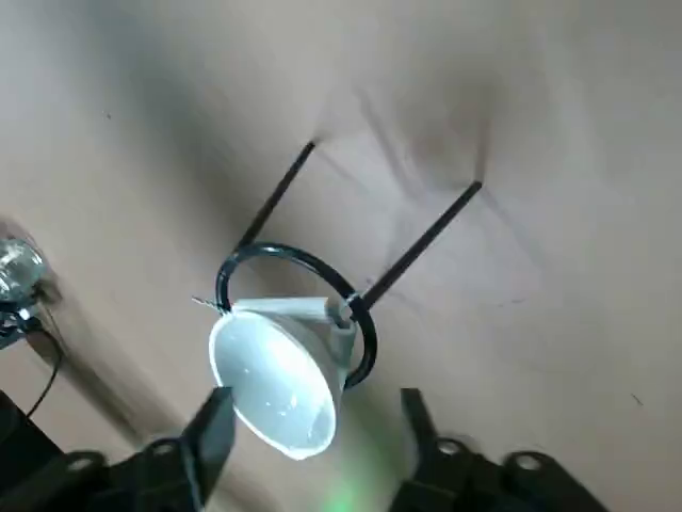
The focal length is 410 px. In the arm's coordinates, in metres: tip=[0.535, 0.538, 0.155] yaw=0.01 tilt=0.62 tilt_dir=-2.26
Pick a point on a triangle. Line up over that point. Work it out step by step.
Triangle: at (286, 306)
Going straight down, the gripper lands at: (326, 391)
Offset right in the image ≈ -0.024 m
Offset up in the image ≈ 0.025 m
Image right, in the arm's axes = (cos(yaw), sin(yaw)) = (cos(0.01), sin(0.01)) = (1.000, 0.010)
Image up, in the arm's axes = (-sin(yaw), cos(yaw)) = (-0.010, 1.000)
Move = offset right · image right + offset up · image up = -0.024 · (1.000, 0.010) + 0.025 · (-0.010, 1.000) = (-0.024, 0.025) m
New position = tip + move = (0.535, 0.538) + (-0.024, 0.025) = (0.511, 0.563) m
Length of the move = √((-0.024)² + 0.025²) = 0.035 m
Lined up to begin with (within 0.02 m)? 0.035 ≥ 0.02, so no
